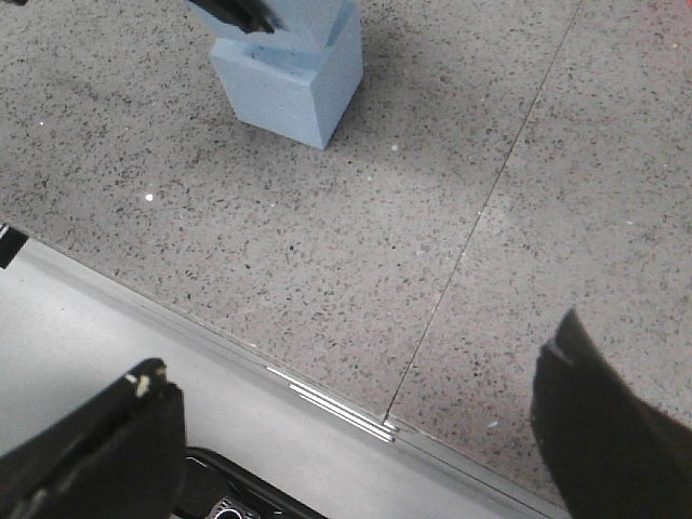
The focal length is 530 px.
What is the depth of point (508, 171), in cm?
30.5
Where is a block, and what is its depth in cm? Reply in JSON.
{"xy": [287, 92], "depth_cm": 27.7}
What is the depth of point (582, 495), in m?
0.10
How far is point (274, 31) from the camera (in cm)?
23.6
